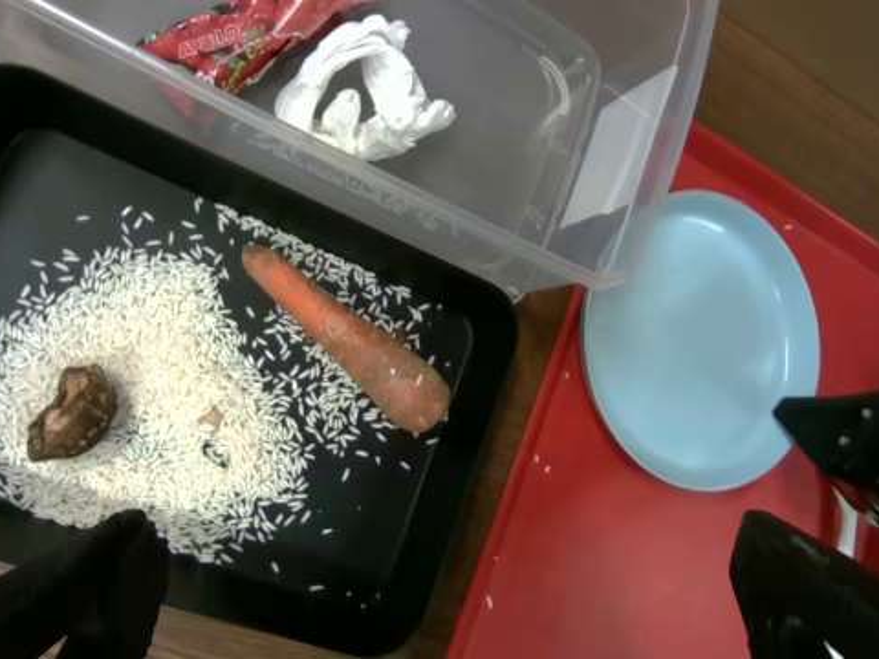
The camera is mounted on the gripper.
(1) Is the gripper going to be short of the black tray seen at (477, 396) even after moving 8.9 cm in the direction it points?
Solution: Yep.
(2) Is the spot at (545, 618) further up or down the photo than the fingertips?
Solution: Down.
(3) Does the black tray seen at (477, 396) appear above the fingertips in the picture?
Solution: Yep.
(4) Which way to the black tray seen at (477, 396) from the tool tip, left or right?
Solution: right
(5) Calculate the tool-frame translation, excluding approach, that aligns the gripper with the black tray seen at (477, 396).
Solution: Right: 1.5 cm; down: 10.0 cm.
